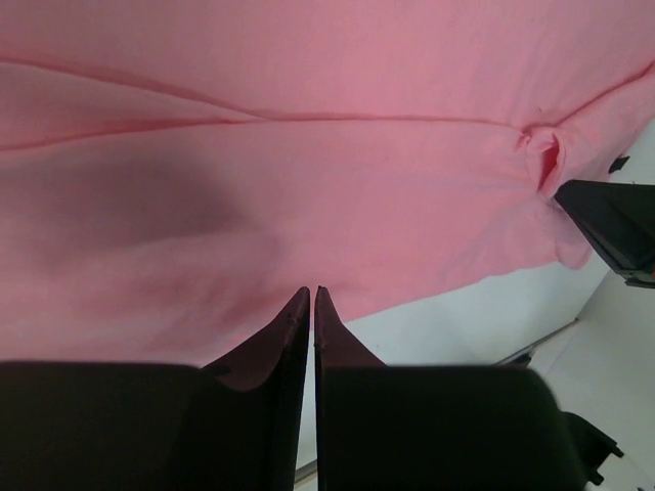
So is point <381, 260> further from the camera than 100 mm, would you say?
Yep
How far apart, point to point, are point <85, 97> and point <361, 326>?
201 mm
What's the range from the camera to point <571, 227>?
369 mm
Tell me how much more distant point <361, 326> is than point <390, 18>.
112 mm
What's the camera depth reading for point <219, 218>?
153 mm
